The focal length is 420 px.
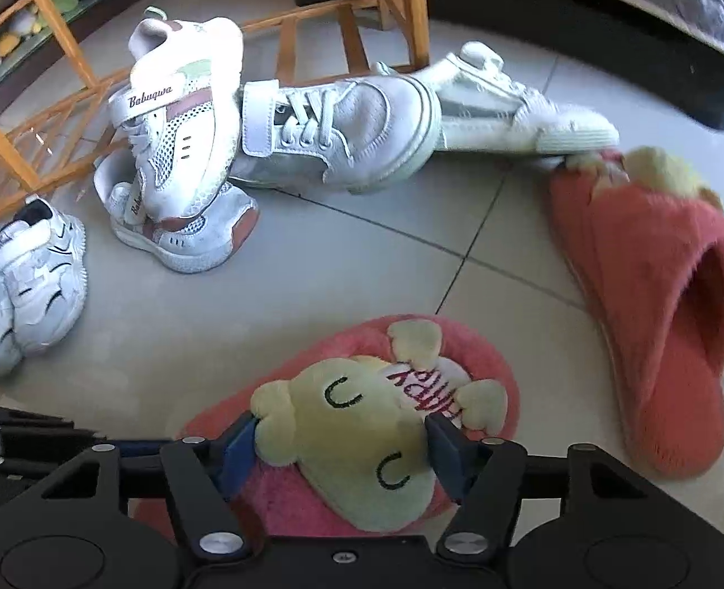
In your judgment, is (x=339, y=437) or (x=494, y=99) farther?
(x=494, y=99)

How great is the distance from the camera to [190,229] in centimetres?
27.8

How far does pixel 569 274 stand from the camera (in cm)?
25.8

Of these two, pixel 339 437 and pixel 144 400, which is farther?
pixel 144 400

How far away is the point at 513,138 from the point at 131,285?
31.5cm

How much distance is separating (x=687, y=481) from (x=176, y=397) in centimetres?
33.8

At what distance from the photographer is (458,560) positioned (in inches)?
1.98

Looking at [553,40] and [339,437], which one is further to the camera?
[553,40]

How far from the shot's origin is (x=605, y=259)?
0.693 feet

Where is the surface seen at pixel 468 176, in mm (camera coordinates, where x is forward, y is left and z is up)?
(314, -84, 93)

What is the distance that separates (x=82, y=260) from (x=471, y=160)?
1.206ft

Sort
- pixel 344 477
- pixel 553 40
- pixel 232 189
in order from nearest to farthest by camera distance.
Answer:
pixel 344 477, pixel 232 189, pixel 553 40

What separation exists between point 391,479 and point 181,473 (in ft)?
0.253

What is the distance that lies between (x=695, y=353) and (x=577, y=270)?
0.096 m

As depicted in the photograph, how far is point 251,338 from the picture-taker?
27.1cm

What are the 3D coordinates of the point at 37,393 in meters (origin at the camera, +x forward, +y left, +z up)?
(0.277, 0.284, -0.082)

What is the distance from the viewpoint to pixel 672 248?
0.165 meters

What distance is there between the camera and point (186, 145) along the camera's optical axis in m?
0.222

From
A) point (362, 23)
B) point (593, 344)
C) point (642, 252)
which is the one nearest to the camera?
point (642, 252)

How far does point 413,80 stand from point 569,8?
0.280 meters

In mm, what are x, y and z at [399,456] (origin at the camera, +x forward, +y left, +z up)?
(130, -13, -53)

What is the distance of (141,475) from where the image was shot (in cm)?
7.6

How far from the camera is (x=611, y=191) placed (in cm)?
21.2
